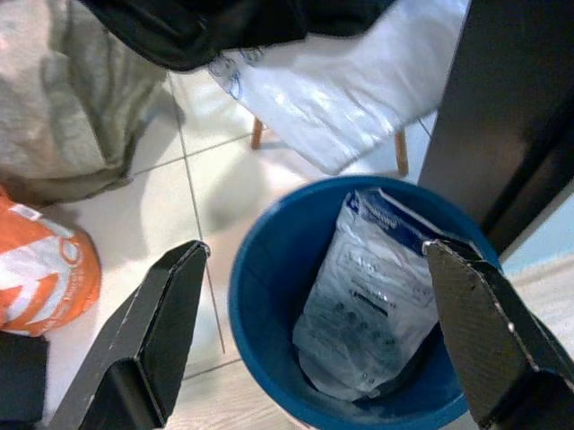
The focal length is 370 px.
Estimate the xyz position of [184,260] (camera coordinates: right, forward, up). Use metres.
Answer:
(-0.026, 0.092, -0.011)

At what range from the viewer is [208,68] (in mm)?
568

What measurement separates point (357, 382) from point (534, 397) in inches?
22.94

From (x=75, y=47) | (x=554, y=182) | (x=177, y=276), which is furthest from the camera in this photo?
(x=75, y=47)

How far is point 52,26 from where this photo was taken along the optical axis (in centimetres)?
66.4

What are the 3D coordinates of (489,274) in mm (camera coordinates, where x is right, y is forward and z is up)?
(46, 84, -14)

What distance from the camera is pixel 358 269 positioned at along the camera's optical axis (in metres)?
0.539

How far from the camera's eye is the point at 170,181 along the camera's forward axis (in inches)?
35.69

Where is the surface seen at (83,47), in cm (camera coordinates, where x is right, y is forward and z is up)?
(-43.1, 76.6, 35.2)

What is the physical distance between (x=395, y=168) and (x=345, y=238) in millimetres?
350

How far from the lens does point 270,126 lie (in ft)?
1.961

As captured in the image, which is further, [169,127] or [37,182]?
[169,127]

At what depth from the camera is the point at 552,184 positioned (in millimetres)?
348

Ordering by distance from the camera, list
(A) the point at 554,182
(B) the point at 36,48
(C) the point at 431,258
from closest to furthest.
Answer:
(C) the point at 431,258 < (A) the point at 554,182 < (B) the point at 36,48

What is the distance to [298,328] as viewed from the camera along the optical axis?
0.647m

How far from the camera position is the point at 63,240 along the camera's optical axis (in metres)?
0.701

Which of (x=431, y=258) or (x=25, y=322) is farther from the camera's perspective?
(x=25, y=322)

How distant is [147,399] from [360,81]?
1.694ft

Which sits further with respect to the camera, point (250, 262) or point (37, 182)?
point (37, 182)

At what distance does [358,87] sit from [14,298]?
0.639m

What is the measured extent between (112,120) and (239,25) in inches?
22.83

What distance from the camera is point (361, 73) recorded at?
507 mm

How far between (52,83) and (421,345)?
0.745m
